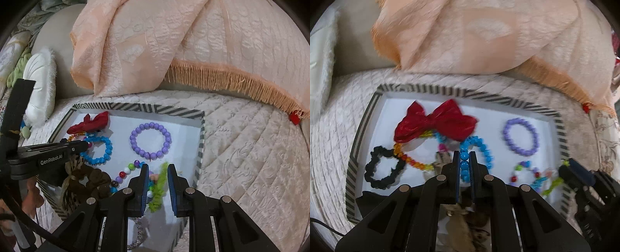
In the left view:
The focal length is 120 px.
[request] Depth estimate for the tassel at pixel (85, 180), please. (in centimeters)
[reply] 15.7 centimeters
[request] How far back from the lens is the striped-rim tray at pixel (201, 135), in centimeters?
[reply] 14.9 centimeters
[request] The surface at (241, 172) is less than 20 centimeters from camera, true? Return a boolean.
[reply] true
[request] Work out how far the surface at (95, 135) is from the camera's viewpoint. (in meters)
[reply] 0.224 meters
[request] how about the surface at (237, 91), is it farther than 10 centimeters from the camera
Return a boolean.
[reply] true
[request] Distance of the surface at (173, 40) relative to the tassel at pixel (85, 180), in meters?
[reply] 0.277 meters
